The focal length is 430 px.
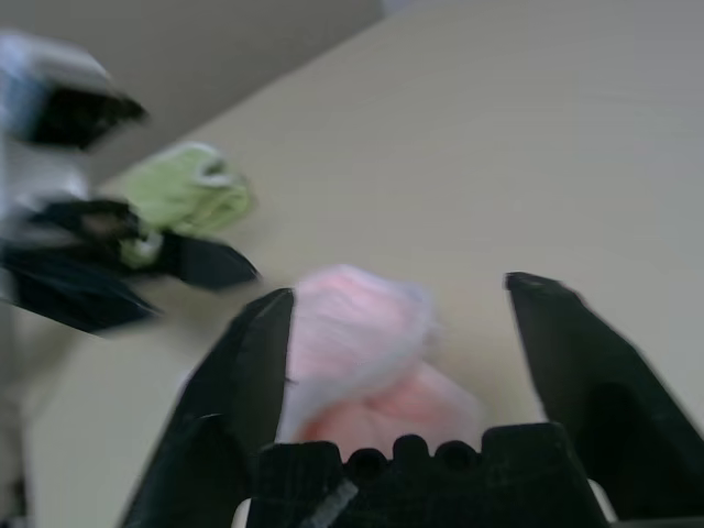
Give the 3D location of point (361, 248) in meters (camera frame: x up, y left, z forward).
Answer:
(0.014, -0.013, 0.381)

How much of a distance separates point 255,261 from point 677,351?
31.9 cm

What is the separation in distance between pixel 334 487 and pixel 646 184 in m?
0.403

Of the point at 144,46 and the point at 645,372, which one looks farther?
the point at 144,46

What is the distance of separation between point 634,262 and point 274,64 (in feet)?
3.253

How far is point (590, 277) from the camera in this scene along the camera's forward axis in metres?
0.297

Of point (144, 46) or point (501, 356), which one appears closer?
point (501, 356)

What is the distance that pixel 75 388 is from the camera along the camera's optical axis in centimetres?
32.7

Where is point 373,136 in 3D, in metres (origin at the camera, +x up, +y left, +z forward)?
(0.163, -0.035, 0.557)

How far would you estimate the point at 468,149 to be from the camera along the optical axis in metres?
0.476

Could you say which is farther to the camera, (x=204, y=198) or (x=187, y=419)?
(x=204, y=198)

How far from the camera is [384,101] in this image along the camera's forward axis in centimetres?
64.4

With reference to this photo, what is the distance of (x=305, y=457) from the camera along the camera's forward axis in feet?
0.222

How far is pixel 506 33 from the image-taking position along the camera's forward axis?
30.14 inches

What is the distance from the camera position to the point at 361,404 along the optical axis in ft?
0.803

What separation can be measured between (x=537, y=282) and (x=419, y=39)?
0.899m

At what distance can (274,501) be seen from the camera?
0.062 m
